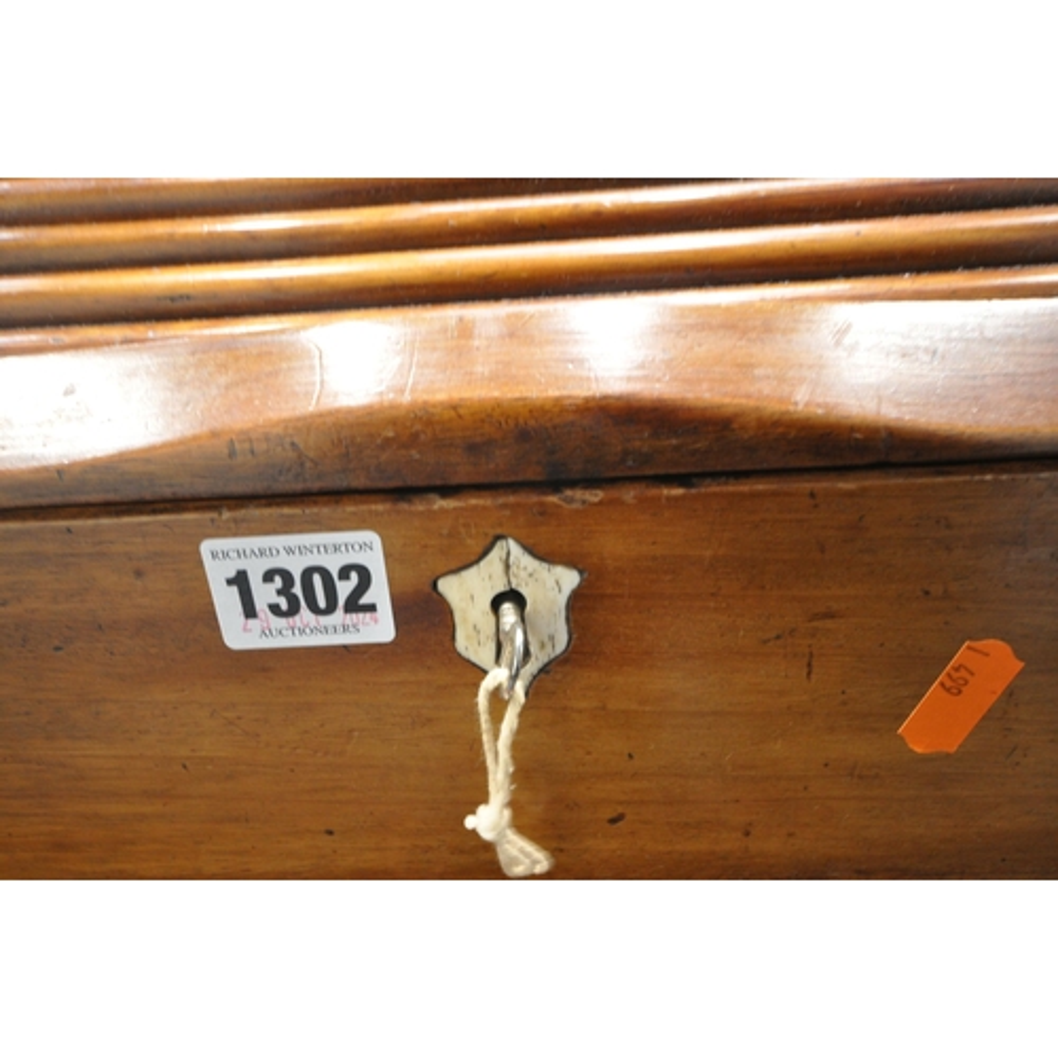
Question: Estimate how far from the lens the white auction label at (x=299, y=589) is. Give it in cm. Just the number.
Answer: 26.3

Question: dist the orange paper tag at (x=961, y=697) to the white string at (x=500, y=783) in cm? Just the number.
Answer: 9.2

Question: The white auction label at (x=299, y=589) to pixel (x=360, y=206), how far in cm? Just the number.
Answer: 7.8

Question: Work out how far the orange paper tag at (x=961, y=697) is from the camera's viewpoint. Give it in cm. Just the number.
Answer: 27.1

